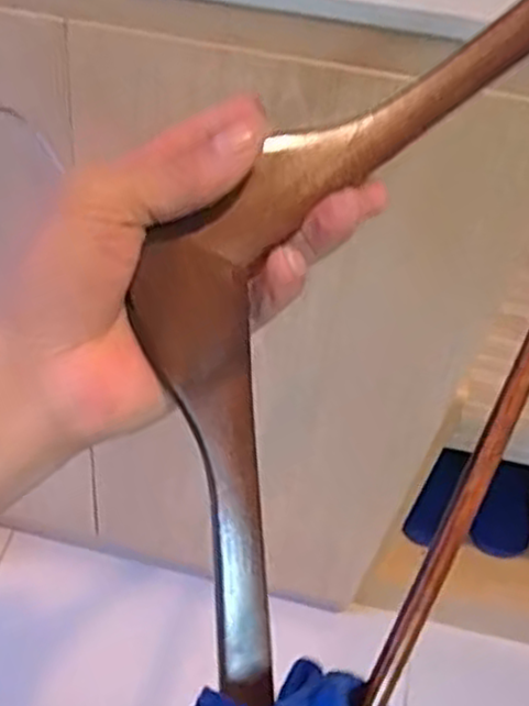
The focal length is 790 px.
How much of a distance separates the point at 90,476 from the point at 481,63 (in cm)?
68.5

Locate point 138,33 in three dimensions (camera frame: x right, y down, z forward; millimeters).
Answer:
(-91, -222, 573)

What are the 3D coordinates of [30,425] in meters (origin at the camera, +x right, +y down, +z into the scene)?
(-0.080, 0.025, 0.260)

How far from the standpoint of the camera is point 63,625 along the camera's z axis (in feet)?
3.490

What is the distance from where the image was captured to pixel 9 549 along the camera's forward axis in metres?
1.123

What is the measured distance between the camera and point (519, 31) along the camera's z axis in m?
0.312

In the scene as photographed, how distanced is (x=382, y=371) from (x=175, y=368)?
0.514m

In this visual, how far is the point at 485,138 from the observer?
584 mm

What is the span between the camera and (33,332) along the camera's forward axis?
10.12 inches

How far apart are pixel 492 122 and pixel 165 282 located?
0.369 metres

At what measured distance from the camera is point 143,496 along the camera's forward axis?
0.921 meters

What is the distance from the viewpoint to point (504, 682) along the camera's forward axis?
3.639ft

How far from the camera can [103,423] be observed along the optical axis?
0.875 ft

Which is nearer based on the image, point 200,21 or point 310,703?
point 310,703

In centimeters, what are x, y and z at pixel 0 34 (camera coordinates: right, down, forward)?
(-19.6, -23.2, 59.0)

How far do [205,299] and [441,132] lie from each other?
0.347 m

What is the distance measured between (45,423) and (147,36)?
397 mm

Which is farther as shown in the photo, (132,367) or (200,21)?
(200,21)

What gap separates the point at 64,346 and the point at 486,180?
444 millimetres

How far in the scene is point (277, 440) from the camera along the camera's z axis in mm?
815
